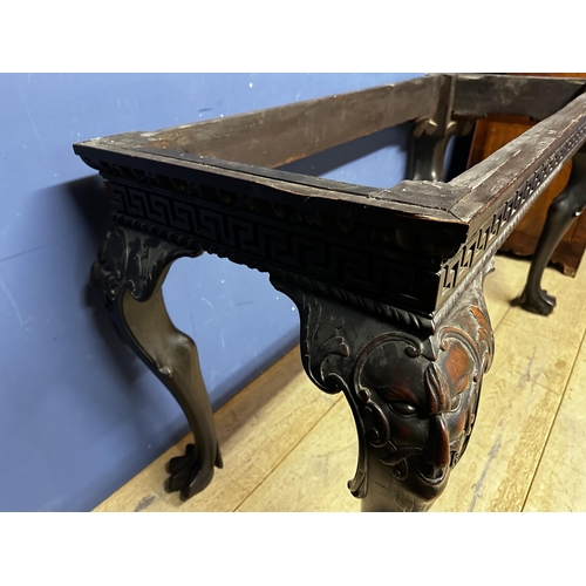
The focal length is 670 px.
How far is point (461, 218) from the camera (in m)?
0.837
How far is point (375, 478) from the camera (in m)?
1.028
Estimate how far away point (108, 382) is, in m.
1.378
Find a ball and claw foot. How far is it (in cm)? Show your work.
Pixel: (186, 474)
Endpoints: (182, 499), (193, 444)
Apparent span = sqrt((193 - 182)**2 + (499 - 444)**2) = 56 px
True span ~ 12.3 cm
Depth = focal length * true span / apparent span = 670 * 12.3 / 56 = 147.2 cm
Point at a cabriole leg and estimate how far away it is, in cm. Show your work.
Pixel: (158, 341)
Endpoints: (118, 226), (208, 482)
Apparent span = sqrt((208 - 118)**2 + (482 - 226)**2) = 271 px
True span ~ 51.3 cm
Depth = focal length * true span / apparent span = 670 * 51.3 / 271 = 126.8 cm
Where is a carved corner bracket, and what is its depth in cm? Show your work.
Pixel: (400, 390)
Endpoints: (374, 315), (435, 498)
Apparent span = sqrt((435 - 374)**2 + (498 - 315)**2) = 193 px
True span ~ 27.4 cm
Depth = focal length * true span / apparent span = 670 * 27.4 / 193 = 95.1 cm
